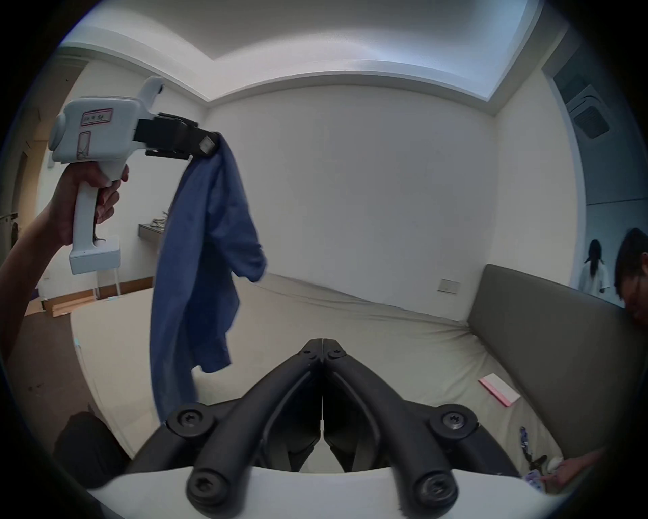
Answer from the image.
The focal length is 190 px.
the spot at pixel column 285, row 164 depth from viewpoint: 59.8 inches
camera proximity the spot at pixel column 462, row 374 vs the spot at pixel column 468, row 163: the spot at pixel column 462, row 374
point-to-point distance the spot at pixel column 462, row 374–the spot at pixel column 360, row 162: 59.5 inches
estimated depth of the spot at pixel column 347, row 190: 55.3 inches
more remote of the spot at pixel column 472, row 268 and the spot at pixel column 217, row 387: the spot at pixel column 472, row 268
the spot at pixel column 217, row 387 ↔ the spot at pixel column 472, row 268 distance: 65.9 inches
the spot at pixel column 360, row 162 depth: 53.2 inches
